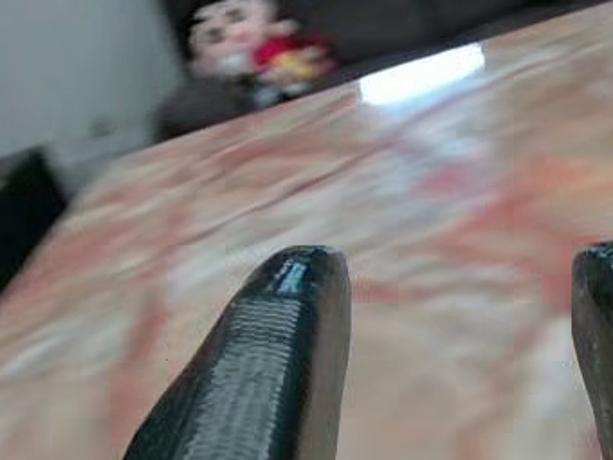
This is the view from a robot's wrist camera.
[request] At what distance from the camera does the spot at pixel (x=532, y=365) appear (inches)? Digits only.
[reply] 10
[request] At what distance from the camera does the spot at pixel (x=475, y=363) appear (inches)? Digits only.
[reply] 11
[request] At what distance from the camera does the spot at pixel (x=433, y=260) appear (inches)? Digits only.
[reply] 14
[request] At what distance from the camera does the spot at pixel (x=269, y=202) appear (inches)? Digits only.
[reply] 20
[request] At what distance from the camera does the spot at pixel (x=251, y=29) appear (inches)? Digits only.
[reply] 59
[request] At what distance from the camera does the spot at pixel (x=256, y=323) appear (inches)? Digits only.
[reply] 3
